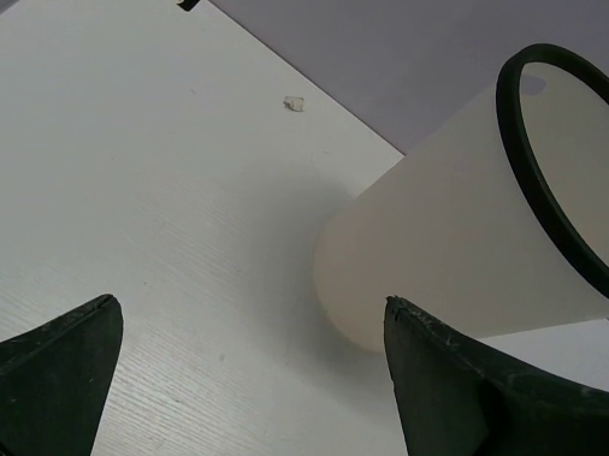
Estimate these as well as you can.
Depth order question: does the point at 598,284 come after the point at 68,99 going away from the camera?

No.

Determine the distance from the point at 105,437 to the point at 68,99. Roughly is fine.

287 mm.

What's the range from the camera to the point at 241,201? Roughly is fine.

462 mm.

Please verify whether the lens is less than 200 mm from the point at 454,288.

No.

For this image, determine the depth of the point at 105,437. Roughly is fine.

318 mm.

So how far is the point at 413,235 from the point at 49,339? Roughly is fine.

275 mm.

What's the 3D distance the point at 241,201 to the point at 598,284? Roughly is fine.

301 mm.

